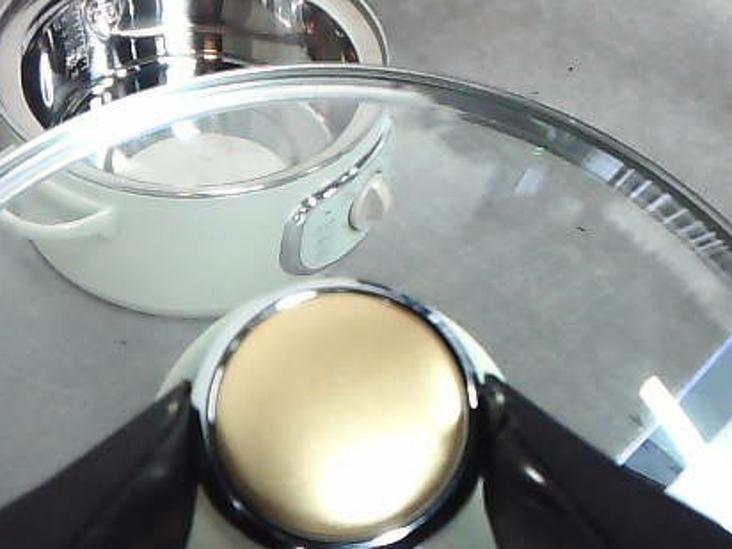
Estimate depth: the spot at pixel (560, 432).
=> Approximately 4.3 in.
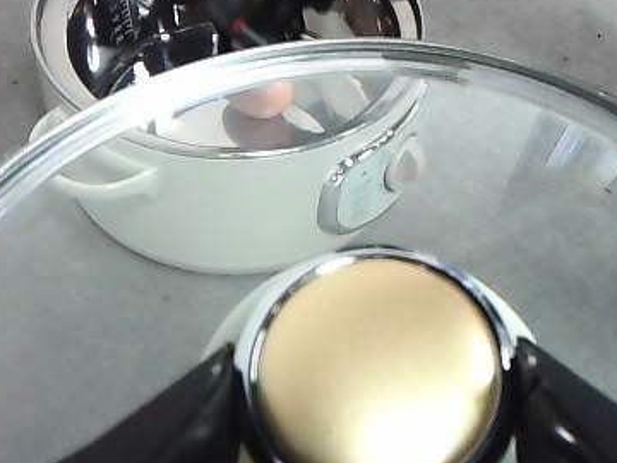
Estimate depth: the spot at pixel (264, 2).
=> Approximately 17.9 in.
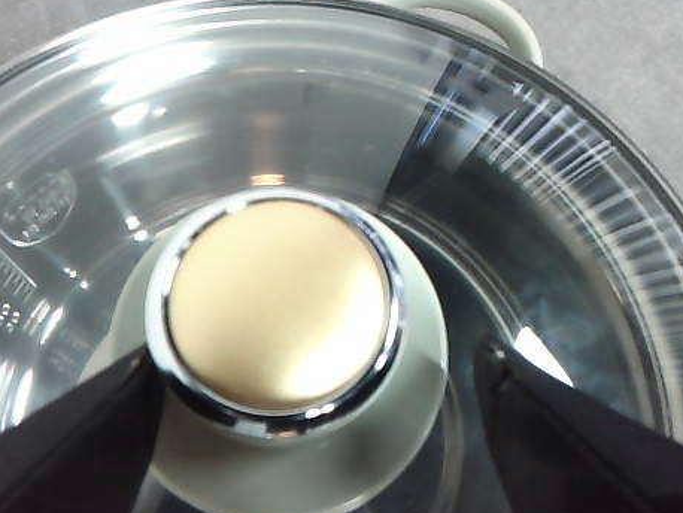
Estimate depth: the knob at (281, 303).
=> Approximately 4.8 in.
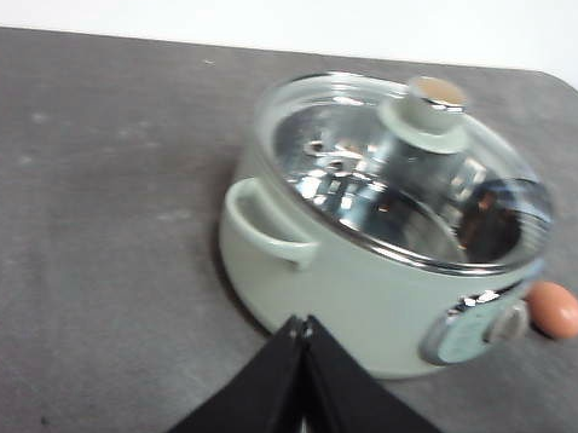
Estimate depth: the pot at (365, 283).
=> Approximately 13.4 in.
